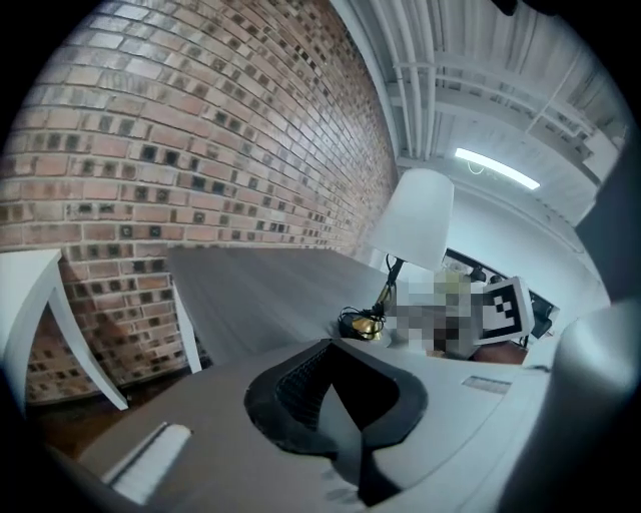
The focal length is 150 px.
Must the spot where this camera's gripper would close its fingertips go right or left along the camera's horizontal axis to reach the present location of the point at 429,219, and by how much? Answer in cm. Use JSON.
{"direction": "right", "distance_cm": 17.1}

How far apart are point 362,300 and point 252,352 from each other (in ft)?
1.398

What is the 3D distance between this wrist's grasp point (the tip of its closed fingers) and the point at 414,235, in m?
0.205

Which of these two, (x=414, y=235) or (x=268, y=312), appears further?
(x=268, y=312)

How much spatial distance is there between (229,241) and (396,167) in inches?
112.35

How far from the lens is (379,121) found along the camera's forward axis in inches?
47.73

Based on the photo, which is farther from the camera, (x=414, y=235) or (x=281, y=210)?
(x=281, y=210)

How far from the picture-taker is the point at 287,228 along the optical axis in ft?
2.835

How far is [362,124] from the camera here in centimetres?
101.4

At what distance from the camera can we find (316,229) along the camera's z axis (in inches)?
44.12

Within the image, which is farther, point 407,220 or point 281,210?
point 281,210

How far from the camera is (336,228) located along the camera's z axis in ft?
4.472

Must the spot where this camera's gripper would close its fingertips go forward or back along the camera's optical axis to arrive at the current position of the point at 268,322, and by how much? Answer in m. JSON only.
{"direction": "forward", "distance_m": 0.181}

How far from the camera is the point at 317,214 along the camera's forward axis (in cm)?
105.1

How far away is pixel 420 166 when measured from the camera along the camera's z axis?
2.012m

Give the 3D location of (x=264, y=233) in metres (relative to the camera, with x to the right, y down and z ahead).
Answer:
(-0.307, -0.123, 0.744)

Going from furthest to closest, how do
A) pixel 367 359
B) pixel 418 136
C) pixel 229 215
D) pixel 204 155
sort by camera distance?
pixel 418 136 → pixel 229 215 → pixel 204 155 → pixel 367 359

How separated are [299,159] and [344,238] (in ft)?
3.302

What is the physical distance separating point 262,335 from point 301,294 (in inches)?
8.09

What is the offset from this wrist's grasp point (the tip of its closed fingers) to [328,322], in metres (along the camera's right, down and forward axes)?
(0.001, 0.107, 0.249)

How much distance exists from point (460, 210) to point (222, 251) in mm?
3592

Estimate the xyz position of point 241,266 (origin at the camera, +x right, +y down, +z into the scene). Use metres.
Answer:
(-0.285, 0.029, 0.483)

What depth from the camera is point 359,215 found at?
66.91 inches

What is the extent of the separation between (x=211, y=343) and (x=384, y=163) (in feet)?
7.638

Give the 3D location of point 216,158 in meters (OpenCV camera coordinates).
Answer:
(-0.382, -0.353, 0.412)

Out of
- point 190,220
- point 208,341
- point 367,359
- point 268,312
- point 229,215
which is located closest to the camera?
point 367,359

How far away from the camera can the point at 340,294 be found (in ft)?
1.775
